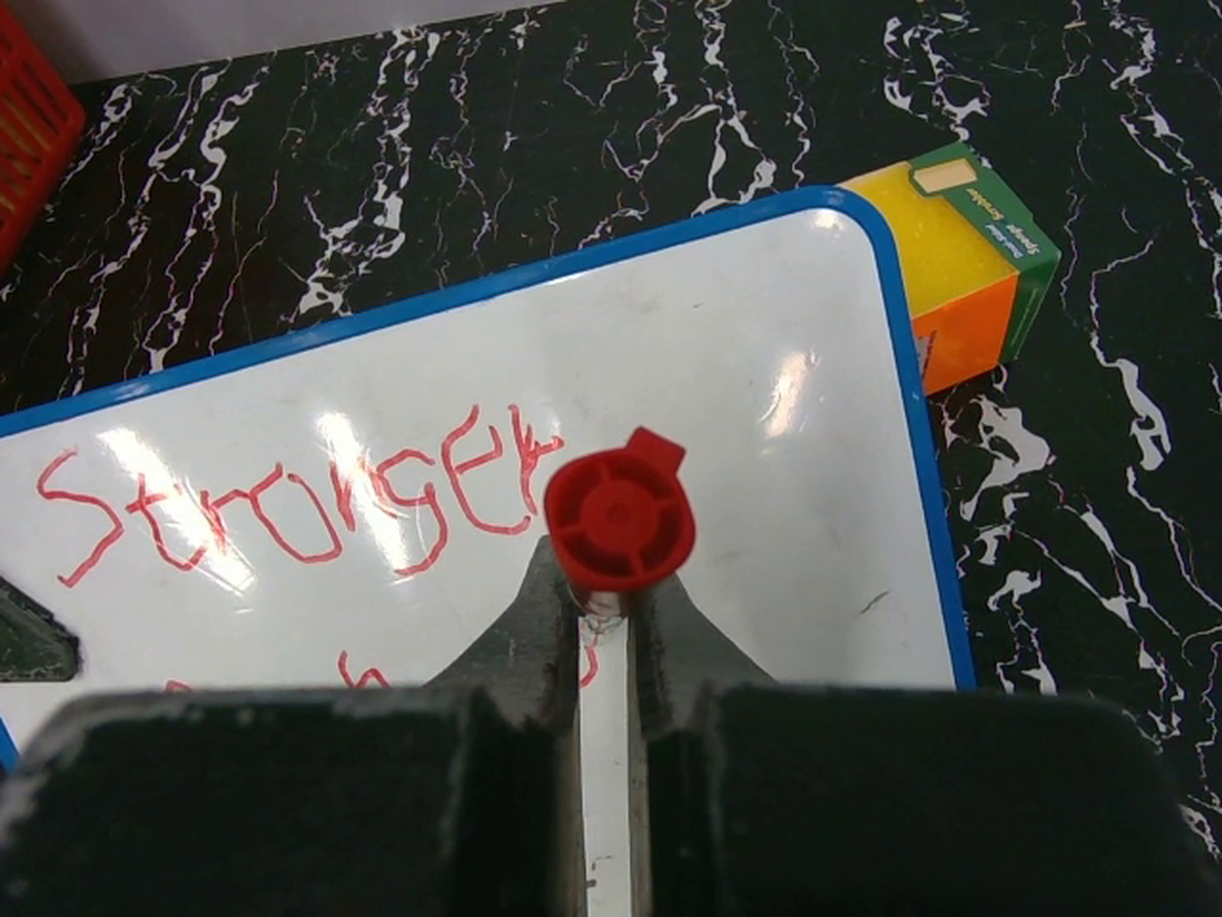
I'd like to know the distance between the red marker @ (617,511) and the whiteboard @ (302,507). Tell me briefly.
The red marker @ (617,511) and the whiteboard @ (302,507) are 16.2 cm apart.

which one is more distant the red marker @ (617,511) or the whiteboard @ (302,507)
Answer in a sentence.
Of the pair the red marker @ (617,511) and the whiteboard @ (302,507), the one farther out is the whiteboard.

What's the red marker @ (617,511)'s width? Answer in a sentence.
Side to side, the width of the red marker @ (617,511) is about 1.5 cm.

